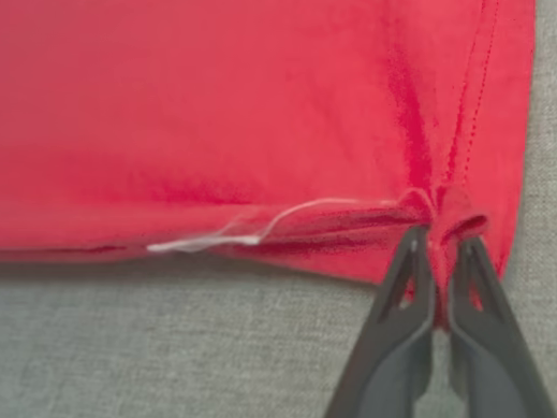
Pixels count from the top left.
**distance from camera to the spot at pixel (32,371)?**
Around 16.2 centimeters.

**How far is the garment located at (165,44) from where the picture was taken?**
Roughly 19.4 centimeters from the viewpoint.

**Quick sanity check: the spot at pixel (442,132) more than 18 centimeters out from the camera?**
no

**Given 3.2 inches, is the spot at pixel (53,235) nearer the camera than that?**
no

